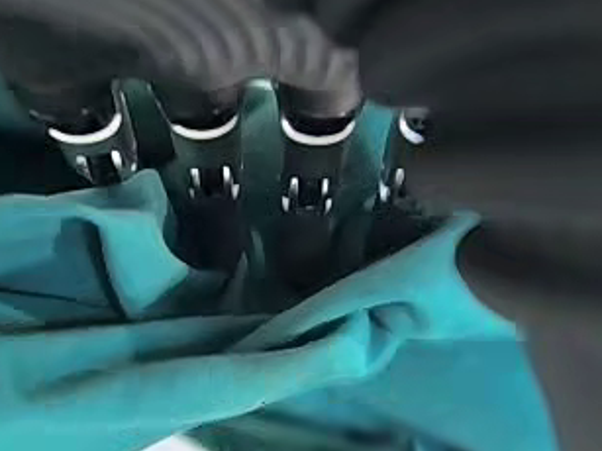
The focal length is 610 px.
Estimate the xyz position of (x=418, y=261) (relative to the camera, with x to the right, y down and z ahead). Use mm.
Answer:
(23, 7, 120)

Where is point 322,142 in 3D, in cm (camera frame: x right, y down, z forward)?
(0.4, -1.5, 11.9)

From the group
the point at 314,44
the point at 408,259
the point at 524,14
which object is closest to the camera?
the point at 524,14

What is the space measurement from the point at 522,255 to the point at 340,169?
6.7cm

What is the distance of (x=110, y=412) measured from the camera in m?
0.11

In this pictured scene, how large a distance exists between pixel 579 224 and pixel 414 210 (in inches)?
3.14

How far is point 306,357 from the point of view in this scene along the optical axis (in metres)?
0.11

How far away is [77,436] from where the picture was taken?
115 mm

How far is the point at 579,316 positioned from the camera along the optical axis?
0.07 m

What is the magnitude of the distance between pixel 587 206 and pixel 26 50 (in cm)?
8.4

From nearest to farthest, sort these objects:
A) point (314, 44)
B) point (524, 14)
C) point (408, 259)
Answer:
point (524, 14)
point (314, 44)
point (408, 259)

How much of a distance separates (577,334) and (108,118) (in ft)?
0.29

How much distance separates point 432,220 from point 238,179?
43mm

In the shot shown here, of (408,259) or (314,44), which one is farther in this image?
(408,259)

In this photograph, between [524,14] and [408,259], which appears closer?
[524,14]

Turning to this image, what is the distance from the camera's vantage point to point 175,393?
111 mm

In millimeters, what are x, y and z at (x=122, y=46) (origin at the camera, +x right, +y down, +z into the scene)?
(-26, -26, 96)

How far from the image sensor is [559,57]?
5.7cm

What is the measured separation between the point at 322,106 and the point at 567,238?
5.8cm

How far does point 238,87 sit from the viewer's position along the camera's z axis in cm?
11.3

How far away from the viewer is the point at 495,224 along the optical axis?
70mm

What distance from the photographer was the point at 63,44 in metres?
0.10
